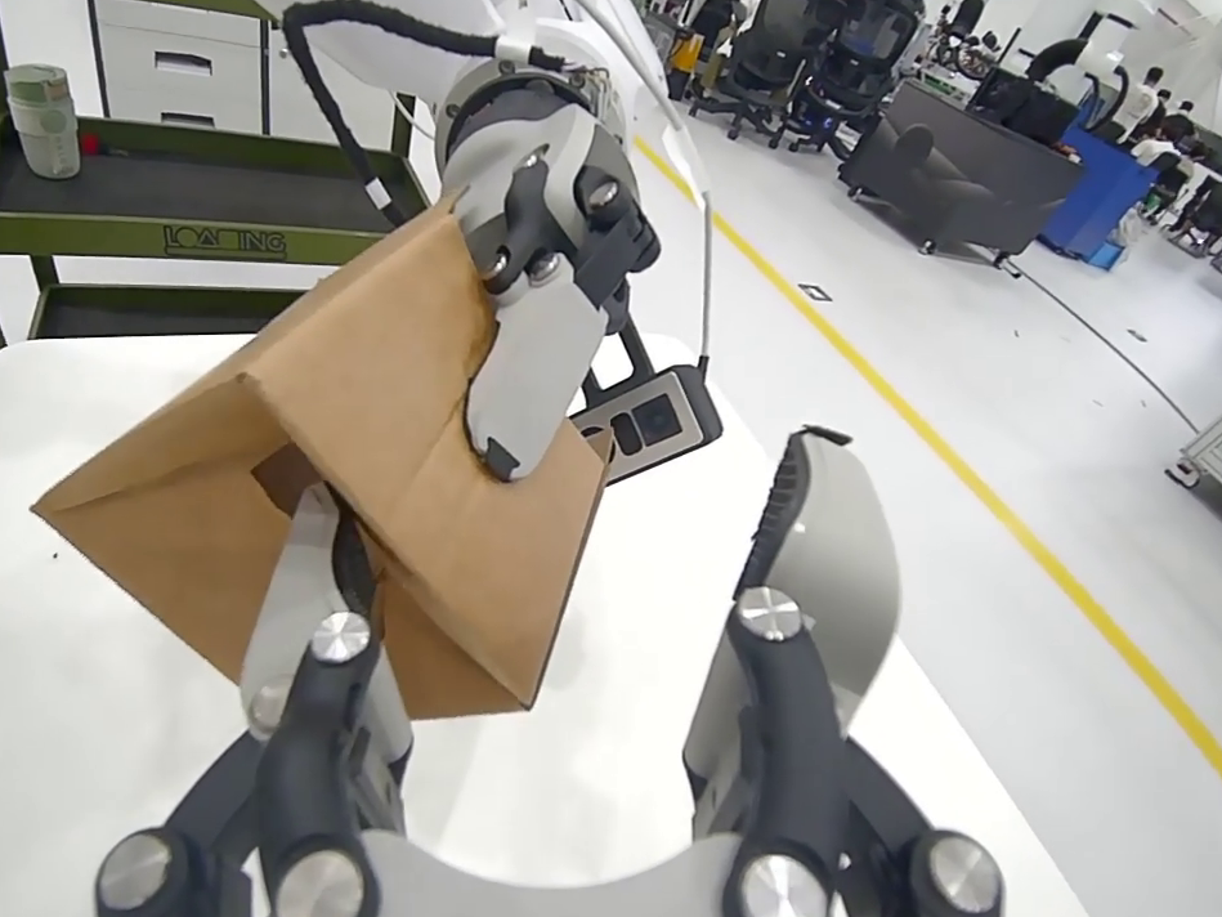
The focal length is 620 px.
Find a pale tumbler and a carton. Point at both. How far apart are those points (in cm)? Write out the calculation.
Pale tumbler: pixel (37, 122), depth ≈ 72.9 cm
Carton: pixel (358, 463), depth ≈ 10.7 cm
Offset in the image plane ≈ 76.1 cm
Depth offset = 72.9 − 10.7 = 62.2 cm
Distance = √(offset in the image plane² + depth offset²) = √(76.1² + 62.2²) = 98.3 cm
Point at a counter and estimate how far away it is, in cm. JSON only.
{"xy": [31, 721], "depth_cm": 28.4}
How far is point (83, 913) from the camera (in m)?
0.244
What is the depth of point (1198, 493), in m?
2.279
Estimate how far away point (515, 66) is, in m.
0.211
